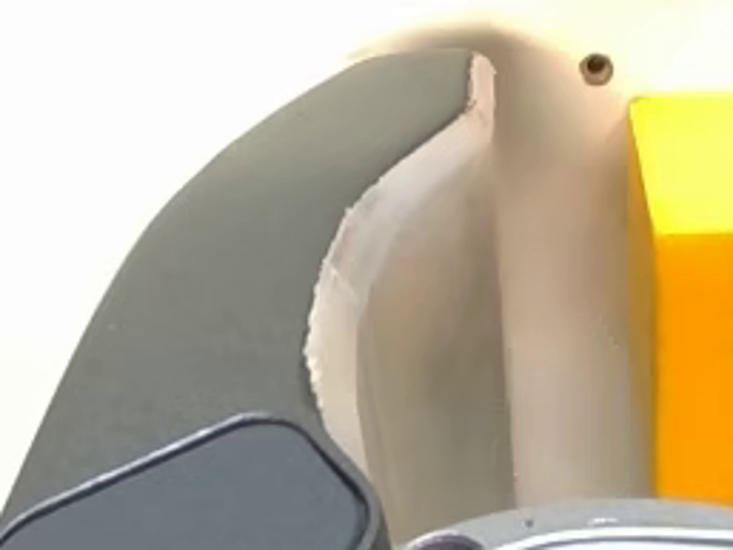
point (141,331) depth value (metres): 0.09
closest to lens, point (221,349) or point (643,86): point (221,349)
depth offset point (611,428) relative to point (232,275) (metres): 0.08
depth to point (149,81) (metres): 0.16
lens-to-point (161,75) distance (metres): 0.16
